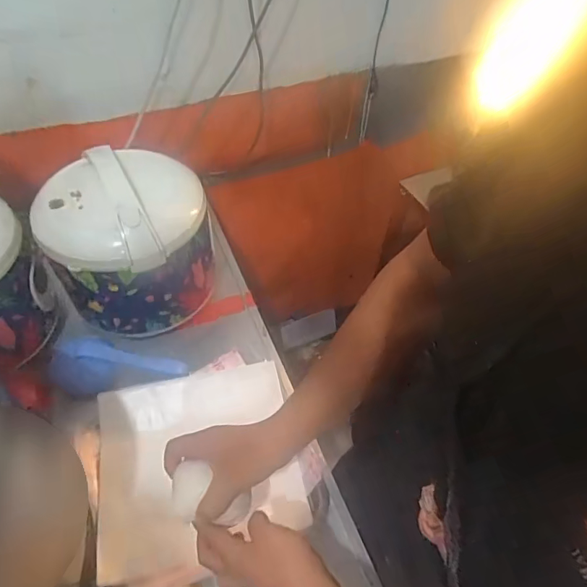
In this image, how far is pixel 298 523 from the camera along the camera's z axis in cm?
57.7

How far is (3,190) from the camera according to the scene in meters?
0.88

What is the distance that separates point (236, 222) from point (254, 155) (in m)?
0.23

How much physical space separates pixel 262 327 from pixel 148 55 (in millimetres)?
663

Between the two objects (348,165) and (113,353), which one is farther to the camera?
(348,165)

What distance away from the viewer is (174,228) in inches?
27.82

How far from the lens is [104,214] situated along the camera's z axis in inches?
25.04

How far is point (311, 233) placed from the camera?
1425 millimetres

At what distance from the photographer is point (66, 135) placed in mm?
868

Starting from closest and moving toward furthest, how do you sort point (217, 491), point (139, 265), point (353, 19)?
point (217, 491)
point (139, 265)
point (353, 19)

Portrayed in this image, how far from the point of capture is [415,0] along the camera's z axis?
95.7cm

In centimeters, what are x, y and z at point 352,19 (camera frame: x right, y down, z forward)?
(13.1, -60.8, 100.0)

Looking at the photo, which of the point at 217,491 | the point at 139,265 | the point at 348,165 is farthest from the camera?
the point at 348,165

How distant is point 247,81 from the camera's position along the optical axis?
0.91m

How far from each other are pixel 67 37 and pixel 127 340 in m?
0.59

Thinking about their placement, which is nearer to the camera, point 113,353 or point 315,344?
point 113,353

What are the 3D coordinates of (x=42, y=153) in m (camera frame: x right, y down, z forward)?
(-0.487, -0.271, 0.875)

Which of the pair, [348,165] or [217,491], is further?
[348,165]

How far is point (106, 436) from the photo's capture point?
2.052ft

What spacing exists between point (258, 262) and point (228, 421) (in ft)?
2.60

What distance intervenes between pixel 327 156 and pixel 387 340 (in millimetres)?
848

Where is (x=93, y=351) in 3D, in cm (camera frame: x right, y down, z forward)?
(-30.8, 9.0, 69.4)

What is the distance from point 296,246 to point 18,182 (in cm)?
77.8
